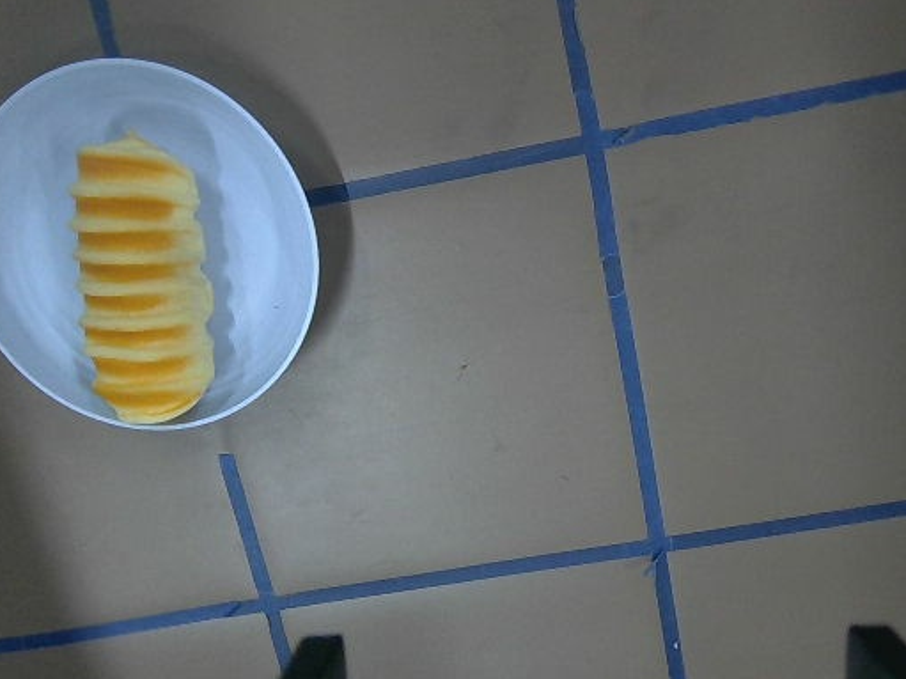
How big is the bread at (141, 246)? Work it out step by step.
Real size ≈ 15.4 cm
Endpoints: (131, 133), (157, 423)
Size in the image = √((157 − 131)² + (423 − 133)²) = 291 px
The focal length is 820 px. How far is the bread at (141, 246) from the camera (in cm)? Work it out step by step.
Depth = focal length × real size / size in the image = 820 × 15.4 / 291 = 43.4 cm
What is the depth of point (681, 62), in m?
0.430
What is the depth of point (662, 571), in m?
0.501
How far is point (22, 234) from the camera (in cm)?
46.2
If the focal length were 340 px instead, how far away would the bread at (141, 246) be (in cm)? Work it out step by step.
Depth = focal length × real size / size in the image = 340 × 15.4 / 291 = 18.0 cm
